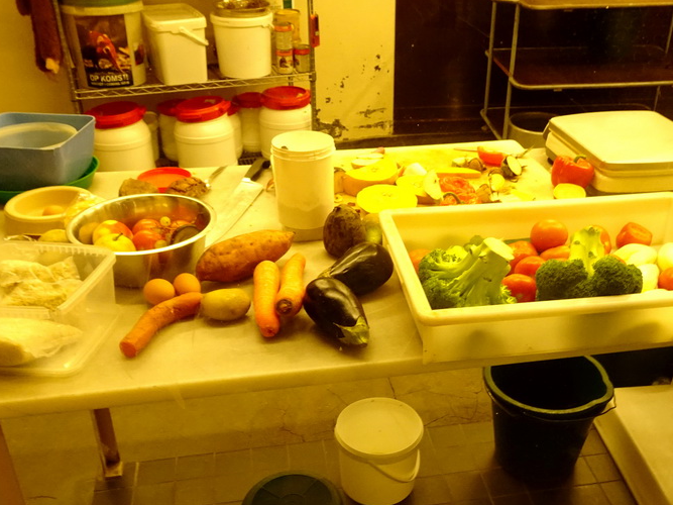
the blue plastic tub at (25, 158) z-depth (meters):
1.75
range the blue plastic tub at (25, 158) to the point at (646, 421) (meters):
1.46
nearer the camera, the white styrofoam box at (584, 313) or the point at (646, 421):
white styrofoam box at (584, 313)
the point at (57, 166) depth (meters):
1.77
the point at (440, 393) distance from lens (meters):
2.56
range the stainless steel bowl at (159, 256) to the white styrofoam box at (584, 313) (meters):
0.67
